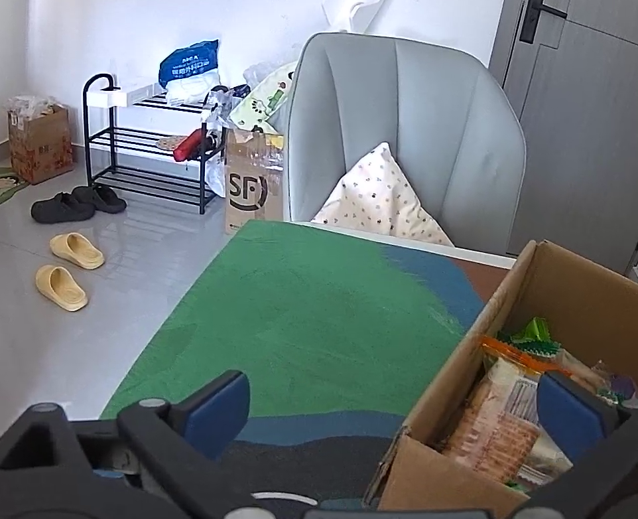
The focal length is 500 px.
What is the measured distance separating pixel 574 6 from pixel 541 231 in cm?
94.1

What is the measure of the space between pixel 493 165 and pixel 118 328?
3.773ft

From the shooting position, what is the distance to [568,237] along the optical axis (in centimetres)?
189.2

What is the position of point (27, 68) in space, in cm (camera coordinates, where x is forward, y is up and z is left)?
(213.3, 98.0, 157.4)

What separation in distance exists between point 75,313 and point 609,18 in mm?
2102

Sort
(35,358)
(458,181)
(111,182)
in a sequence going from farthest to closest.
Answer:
1. (111,182)
2. (35,358)
3. (458,181)

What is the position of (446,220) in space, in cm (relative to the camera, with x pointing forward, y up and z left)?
(92.7, 7.5, -24.3)

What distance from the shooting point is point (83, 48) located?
6.604ft

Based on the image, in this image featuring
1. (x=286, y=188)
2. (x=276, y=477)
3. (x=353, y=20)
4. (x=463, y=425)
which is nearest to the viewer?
(x=463, y=425)

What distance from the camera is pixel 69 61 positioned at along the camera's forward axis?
2063 mm

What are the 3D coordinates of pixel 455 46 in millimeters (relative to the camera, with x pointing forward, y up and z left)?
(1644, 787, -482)

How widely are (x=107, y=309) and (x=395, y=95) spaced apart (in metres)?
1.116

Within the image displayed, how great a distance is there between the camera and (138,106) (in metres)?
2.040

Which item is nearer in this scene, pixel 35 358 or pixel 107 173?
pixel 35 358

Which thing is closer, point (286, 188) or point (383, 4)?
point (286, 188)

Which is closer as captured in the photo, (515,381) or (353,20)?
(515,381)

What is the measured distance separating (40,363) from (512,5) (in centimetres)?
193.7

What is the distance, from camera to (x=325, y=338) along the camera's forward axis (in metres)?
0.367

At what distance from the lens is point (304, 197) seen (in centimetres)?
75.0

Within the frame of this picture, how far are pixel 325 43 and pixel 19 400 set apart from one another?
3.817ft

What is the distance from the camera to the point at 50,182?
213.7cm

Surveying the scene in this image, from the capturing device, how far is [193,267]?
67.57 inches

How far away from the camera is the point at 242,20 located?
1.793 meters
